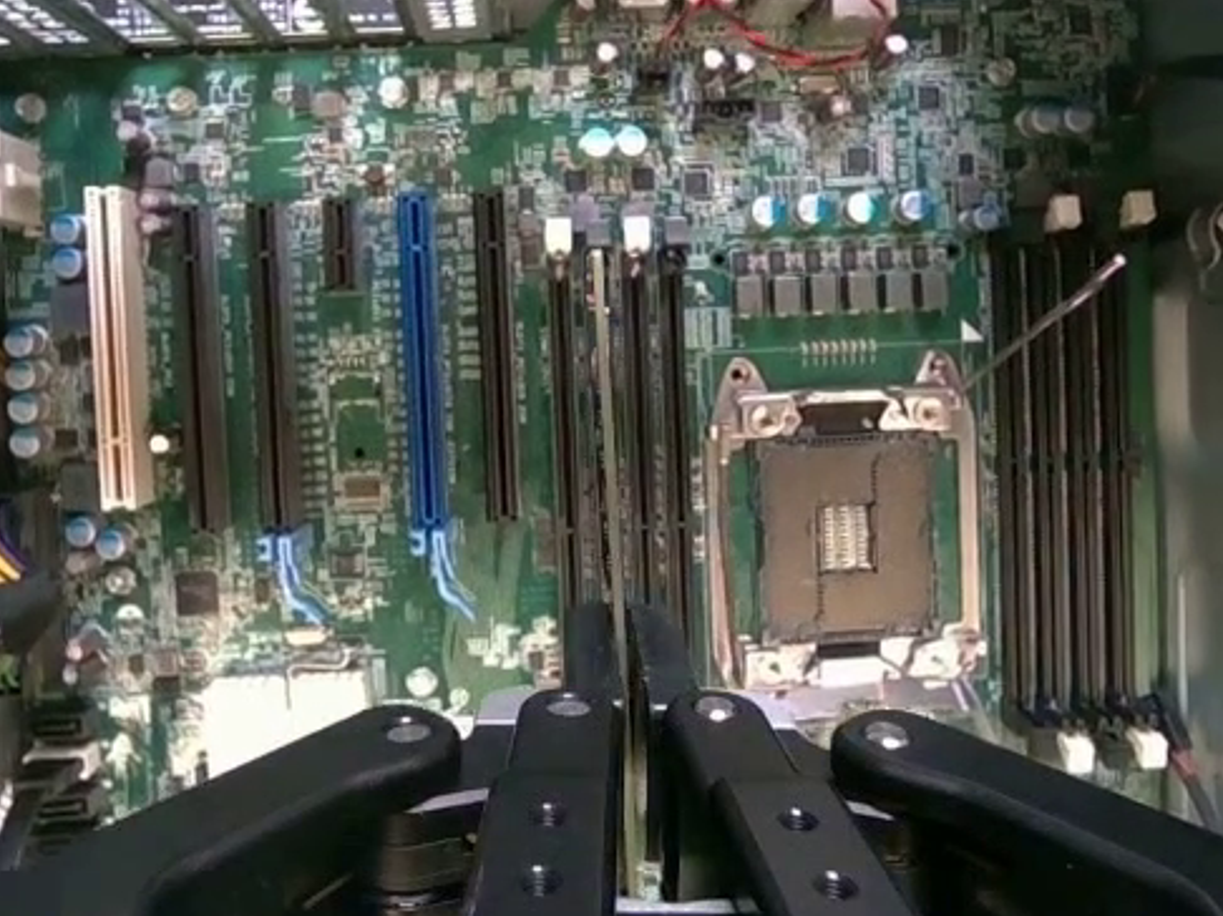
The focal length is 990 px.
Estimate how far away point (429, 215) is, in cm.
27.1
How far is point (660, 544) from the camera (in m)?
0.28
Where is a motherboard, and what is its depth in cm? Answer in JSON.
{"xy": [418, 348], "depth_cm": 27.1}
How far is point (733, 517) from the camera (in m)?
0.28
